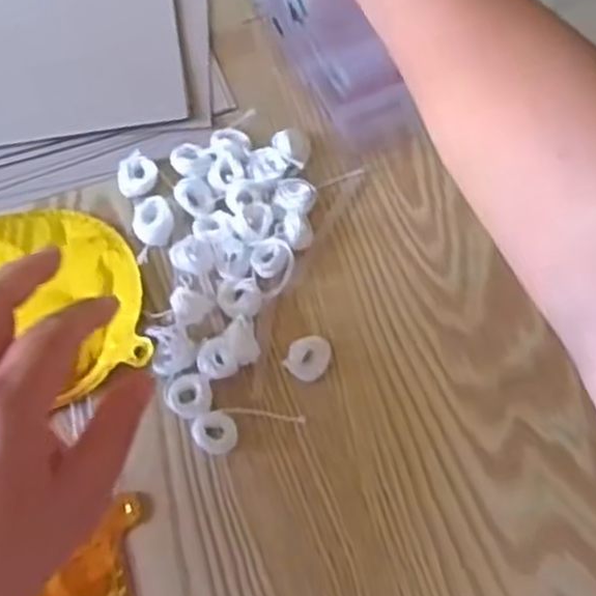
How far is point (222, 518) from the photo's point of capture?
36.2 centimetres

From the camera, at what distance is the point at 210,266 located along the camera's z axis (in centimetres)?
39.6

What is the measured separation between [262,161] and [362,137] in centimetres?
6.0

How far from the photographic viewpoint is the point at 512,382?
382mm

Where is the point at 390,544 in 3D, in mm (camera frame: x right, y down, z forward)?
(42, 112, 357)

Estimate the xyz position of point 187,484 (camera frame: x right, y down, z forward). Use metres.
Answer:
(-0.053, 0.088, 0.368)

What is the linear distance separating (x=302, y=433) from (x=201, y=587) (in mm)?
82

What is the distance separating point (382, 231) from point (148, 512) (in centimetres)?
18.5

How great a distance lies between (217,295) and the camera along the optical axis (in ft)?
1.291

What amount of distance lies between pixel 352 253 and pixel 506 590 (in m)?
0.175

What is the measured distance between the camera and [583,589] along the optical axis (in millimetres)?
348

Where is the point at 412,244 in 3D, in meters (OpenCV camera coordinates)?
(0.060, -0.029, 0.410)

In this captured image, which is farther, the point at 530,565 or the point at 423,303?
the point at 423,303

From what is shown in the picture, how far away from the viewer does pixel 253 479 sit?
1.207ft

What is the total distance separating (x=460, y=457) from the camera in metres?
0.370

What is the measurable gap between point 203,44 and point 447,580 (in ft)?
1.056

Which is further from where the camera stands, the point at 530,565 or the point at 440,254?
the point at 440,254

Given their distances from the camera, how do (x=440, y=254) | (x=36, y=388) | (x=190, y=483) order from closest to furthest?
(x=36, y=388), (x=190, y=483), (x=440, y=254)

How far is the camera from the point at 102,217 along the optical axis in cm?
41.7

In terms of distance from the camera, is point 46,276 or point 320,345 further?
point 320,345

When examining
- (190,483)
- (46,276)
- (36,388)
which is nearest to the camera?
(36,388)

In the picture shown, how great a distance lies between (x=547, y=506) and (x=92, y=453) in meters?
0.206

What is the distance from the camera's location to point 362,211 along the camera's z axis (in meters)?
0.418
